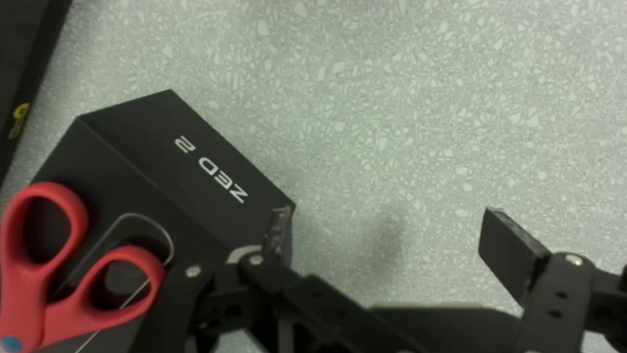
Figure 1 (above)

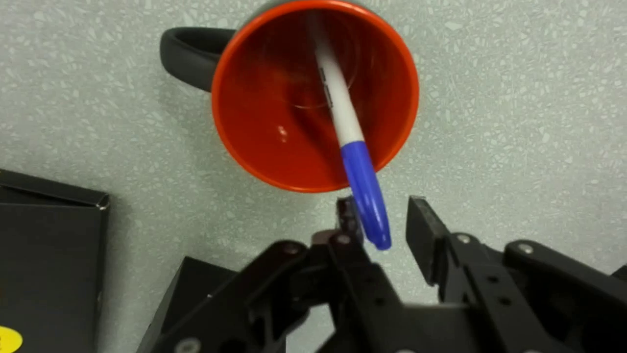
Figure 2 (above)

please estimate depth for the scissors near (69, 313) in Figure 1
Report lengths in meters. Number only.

0.161

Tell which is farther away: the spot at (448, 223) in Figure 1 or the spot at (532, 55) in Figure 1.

spot at (448, 223) in Figure 1

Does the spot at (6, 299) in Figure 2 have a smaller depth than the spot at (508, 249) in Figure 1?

No

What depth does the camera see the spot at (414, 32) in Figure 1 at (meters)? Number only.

0.180

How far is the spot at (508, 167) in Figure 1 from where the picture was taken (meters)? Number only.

0.200

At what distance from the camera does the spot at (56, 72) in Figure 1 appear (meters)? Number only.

0.208

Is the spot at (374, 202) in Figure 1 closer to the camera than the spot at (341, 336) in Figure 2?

No

